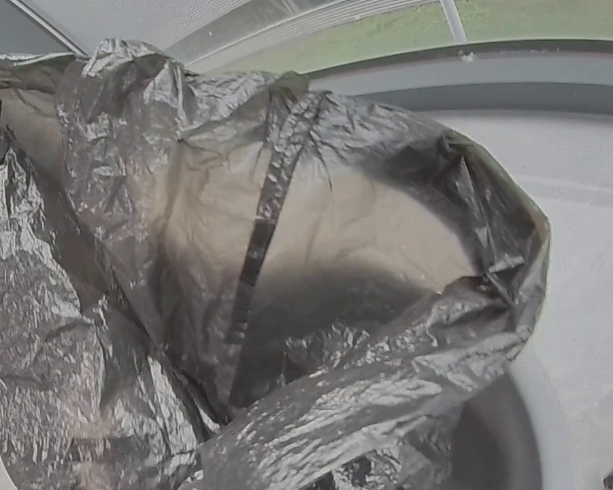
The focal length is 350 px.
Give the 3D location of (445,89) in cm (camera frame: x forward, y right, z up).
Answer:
(49.1, 20.2, 21.9)

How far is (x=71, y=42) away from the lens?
76.4 cm

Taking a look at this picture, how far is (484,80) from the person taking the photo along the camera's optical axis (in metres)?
0.455

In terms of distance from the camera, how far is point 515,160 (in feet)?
1.387

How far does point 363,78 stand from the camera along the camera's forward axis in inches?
23.00

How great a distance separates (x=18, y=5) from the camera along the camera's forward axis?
639 millimetres

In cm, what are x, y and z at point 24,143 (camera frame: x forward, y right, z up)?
(11.9, -11.7, 5.0)

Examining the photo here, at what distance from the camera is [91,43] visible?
0.763 m

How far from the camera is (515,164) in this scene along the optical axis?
1.381 feet

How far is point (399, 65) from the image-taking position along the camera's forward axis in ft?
1.826

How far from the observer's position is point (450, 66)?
0.498 metres
